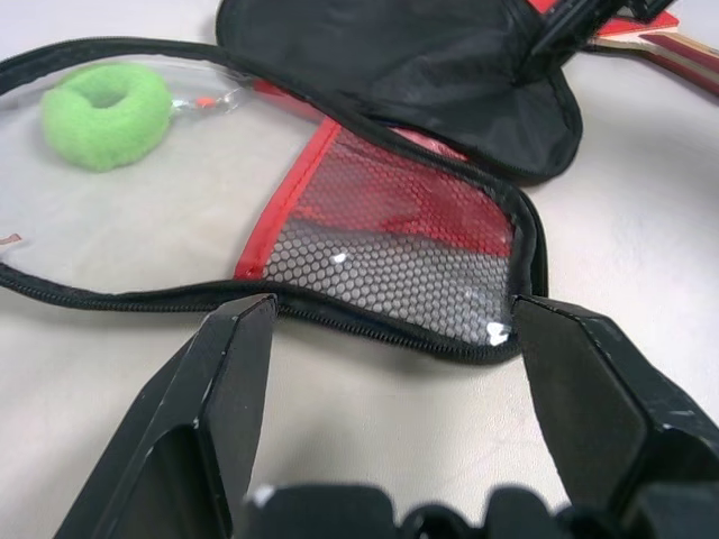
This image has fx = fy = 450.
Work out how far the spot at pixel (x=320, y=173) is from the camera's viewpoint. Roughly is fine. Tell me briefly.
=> 19 centimetres, roughly.
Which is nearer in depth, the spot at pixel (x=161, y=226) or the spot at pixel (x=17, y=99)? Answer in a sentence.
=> That would be the spot at pixel (x=161, y=226).
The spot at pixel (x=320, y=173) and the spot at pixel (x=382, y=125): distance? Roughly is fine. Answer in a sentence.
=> They're about 5 centimetres apart.
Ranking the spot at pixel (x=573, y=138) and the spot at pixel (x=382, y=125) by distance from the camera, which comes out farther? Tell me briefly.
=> Looks like the spot at pixel (x=573, y=138).
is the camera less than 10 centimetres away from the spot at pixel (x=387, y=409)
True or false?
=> False.
